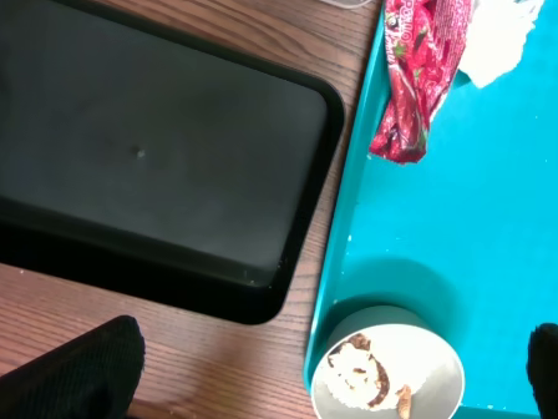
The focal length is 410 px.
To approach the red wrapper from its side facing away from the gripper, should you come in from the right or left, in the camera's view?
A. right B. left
A. right
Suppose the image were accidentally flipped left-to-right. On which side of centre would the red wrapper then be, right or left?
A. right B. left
B. left
